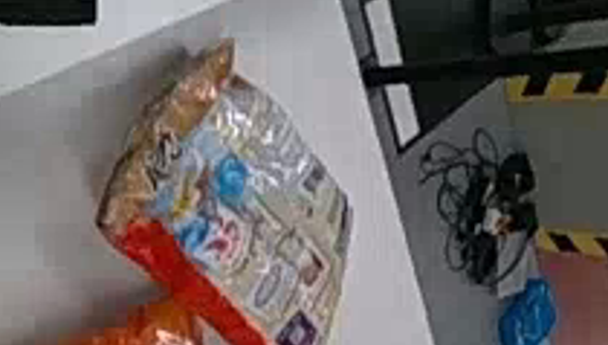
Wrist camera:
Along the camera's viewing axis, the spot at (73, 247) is 0.370 m out.
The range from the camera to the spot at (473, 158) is 2.090 m.
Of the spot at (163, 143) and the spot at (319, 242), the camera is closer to the spot at (163, 143).
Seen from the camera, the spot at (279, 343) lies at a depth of 0.394 m.
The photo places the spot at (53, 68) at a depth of 0.315 m.
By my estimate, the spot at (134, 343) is 0.358 m from the camera.
